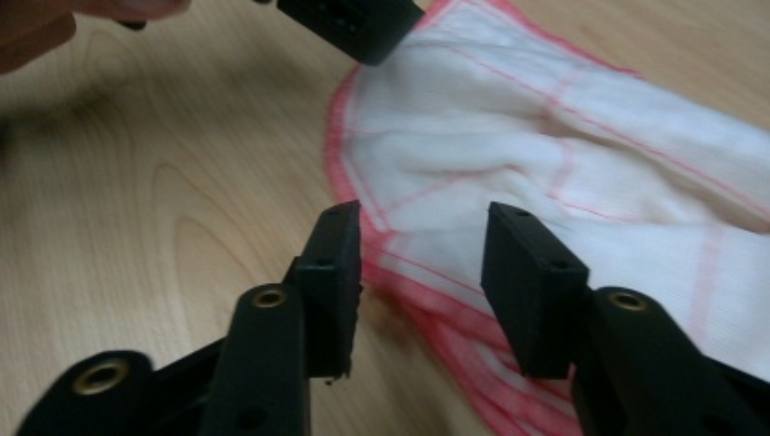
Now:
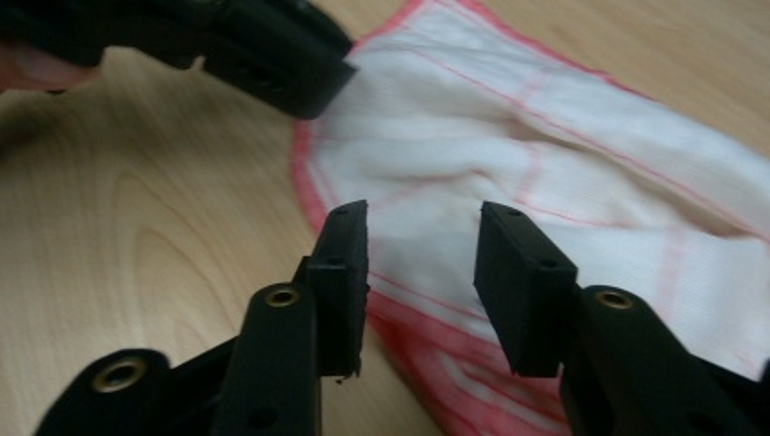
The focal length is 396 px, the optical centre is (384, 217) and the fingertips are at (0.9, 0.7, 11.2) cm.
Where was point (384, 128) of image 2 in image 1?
[417, 123]
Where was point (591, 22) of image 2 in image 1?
[618, 21]
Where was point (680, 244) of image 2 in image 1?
[717, 240]
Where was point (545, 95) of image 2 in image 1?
[580, 91]
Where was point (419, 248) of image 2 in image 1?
[452, 240]
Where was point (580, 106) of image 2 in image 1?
[615, 102]
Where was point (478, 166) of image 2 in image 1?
[511, 161]
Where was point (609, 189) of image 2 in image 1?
[642, 186]
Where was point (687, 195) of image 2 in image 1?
[723, 192]
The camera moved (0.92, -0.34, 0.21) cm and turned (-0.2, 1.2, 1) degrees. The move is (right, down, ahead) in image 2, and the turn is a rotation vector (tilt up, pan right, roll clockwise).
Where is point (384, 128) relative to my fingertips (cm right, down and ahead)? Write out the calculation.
Match in image 1: (417, 123)
Lens distortion: small
With the camera's turn undone = (417, 123) rotated by (0.2, -1.2, -1) degrees = (407, 121)
Shift in x = 407 − 384 = 23 px
Pixels from centre = 407 − 384 = 23 px
Depth = (focal length × move right − pixels from centre × move ahead) ÷ shift = (396 × 0.92 − 23 × 0.21) ÷ 23 = (364.32 − 4.83) ÷ 23 = 359.49 ÷ 23 = 15.6 cm
Right of the camera = (x − centre x) × depth ÷ focal length = (384 − 384) × 15.6 ÷ 396 = 0.0 cm
Down from the camera = (y − centre y) × depth ÷ focal length = (128 − 217) × 15.6 ÷ 396 = -3.5 cm
From the fingertips = (right, down, depth) − fingertips = (0.0, -3.5, 15.6) − (0.9, 0.7, 11.2) = (-0.9, -4.2, 4.4) cm
Would the fingertips close on that exact spot? no
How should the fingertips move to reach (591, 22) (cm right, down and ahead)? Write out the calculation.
Match in image 1: (618, 21)
Lens distortion: small, but the point shifts too little to triangulate reliably
Estimated depth ≈ 22.2 cm
Right of the camera = (x − centre x) × depth ÷ focal length = (591 − 384) × 22.2 ÷ 396 = 11.6 cm
Down from the camera = (y − centre y) × depth ÷ focal length = (22 − 217) × 22.2 ÷ 396 = -10.9 cm
From the fingertips = (right, down, depth) − fingertips = (11.6, -10.9, 22.2) − (0.9, 0.7, 11.2) = (10.7, -11.6, 11.0) cm
Would the fingertips close on that exact spot? no
